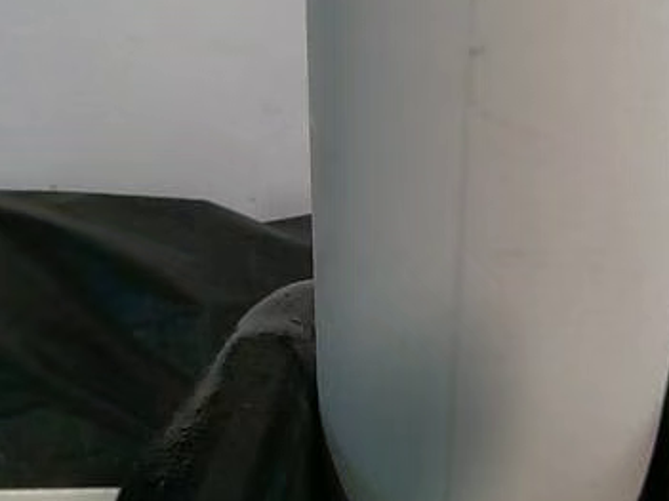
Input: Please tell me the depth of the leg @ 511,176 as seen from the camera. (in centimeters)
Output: roughly 5.5 cm
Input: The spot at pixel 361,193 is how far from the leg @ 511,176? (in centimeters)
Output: roughly 1.2 cm
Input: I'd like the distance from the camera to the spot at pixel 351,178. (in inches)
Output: roughly 2.4 in
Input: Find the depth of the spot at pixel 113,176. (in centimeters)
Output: roughly 54.8 cm
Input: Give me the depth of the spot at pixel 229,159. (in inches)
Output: roughly 22.6 in
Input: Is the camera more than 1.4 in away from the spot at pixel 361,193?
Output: yes
